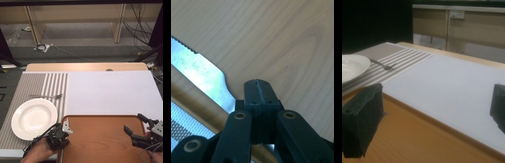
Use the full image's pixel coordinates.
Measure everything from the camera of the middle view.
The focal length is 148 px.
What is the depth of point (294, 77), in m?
0.117
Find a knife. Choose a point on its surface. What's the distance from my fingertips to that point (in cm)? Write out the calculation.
Where the fingertips would meet: at (256, 91), depth ~ 11.4 cm
Knife: at (188, 68), depth ~ 11.2 cm
Ahead = object depth - fingertip depth = 11.2 - 11.4 = -0.2 cm
Right of the fingertips ~ -5.2 cm
Down from the fingertips ~ -1.8 cm
Total distance = sqrt(ahead**2 + right**2 + down**2) = sqrt((-0.2)**2 + (-5.2)**2 + (-1.8)**2) = 5.5 cm
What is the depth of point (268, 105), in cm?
7.5
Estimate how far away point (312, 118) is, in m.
0.115
